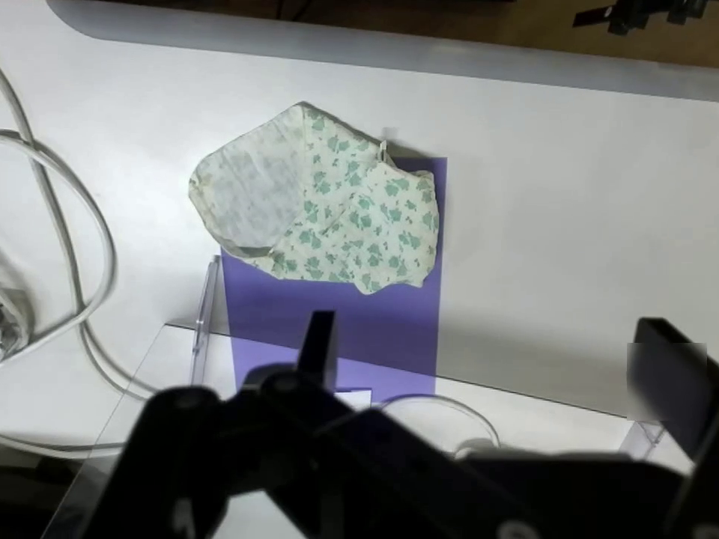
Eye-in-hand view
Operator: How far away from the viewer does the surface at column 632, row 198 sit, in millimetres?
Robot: 639 millimetres.
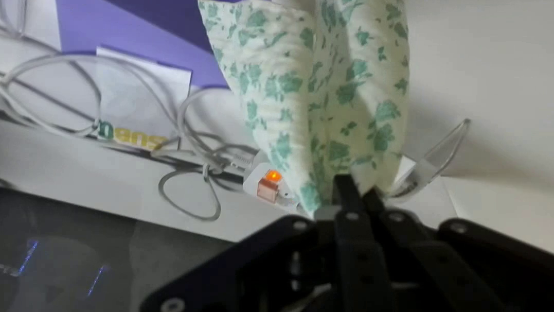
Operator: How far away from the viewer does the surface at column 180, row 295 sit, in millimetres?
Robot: 89 millimetres.
